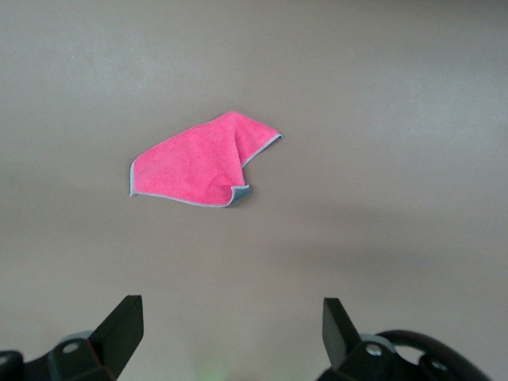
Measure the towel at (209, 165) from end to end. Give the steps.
Real span: about 26.3 cm
Edge pixels: (151, 195), (278, 132)
Apparent span = sqrt((278 - 151)^2 + (195 - 132)^2) = 142 px
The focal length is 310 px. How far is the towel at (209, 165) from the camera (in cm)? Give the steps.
Distance = focal length * real span / apparent span = 310 * 26.3 / 142 = 57.4 cm
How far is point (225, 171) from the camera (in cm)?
55.4
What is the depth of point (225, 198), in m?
0.56
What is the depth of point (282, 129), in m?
0.55
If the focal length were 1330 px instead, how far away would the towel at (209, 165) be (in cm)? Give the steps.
Distance = focal length * real span / apparent span = 1330 * 26.3 / 142 = 246.3 cm
